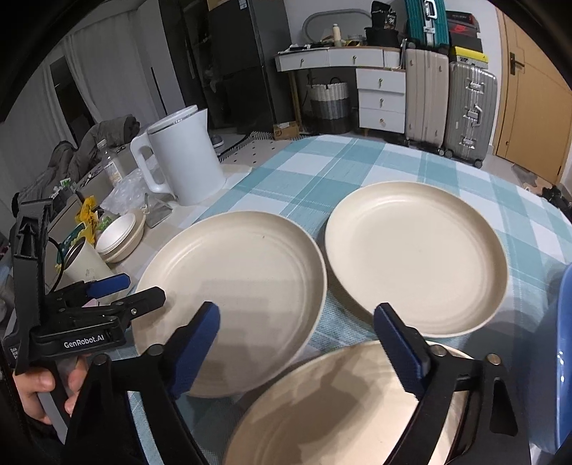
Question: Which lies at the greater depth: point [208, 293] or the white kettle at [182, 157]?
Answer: The white kettle at [182, 157], I'd say.

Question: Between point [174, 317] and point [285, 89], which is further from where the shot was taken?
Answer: Point [285, 89], it's more distant.

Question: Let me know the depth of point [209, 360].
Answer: Roughly 16.4 centimetres from the viewpoint.

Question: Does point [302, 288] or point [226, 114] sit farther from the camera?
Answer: The farther one is point [226, 114].

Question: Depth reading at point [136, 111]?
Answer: 221.9 centimetres, roughly.

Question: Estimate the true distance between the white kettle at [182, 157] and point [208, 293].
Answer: About 38.9 centimetres.

